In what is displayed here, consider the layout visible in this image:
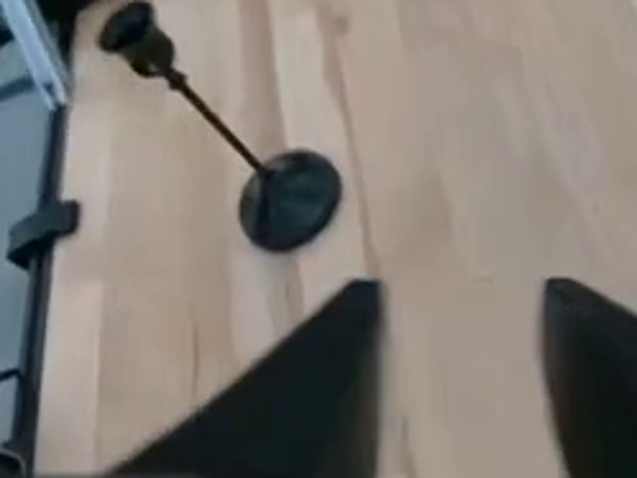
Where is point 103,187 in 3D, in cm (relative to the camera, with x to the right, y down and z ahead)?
(-15.4, -3.8, 60.8)

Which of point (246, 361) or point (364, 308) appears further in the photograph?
point (246, 361)

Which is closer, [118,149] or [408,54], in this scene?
[408,54]

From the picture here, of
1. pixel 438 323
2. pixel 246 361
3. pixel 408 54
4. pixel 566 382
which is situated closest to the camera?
pixel 566 382

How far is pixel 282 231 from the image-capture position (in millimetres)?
504

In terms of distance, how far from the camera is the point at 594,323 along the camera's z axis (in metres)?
0.09

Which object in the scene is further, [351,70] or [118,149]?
[118,149]

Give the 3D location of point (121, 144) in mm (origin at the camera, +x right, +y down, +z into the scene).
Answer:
(-146, -71, 624)

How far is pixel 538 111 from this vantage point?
0.47m

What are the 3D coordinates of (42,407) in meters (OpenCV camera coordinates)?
(-0.169, 0.103, 0.532)

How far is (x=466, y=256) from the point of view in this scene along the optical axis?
0.45 m

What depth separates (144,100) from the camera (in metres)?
0.64

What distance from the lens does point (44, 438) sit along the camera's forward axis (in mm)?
521

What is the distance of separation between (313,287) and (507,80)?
0.17 m

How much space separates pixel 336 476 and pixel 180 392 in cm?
43.4

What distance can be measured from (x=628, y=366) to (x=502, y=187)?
389mm

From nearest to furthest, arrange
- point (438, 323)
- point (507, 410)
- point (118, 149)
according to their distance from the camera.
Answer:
point (507, 410) → point (438, 323) → point (118, 149)

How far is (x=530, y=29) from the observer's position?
1.641 feet

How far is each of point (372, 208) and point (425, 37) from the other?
0.13 meters

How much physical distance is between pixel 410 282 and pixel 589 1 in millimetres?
209

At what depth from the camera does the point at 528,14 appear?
507 millimetres

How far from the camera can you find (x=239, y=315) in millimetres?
498

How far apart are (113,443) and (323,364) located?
0.45m
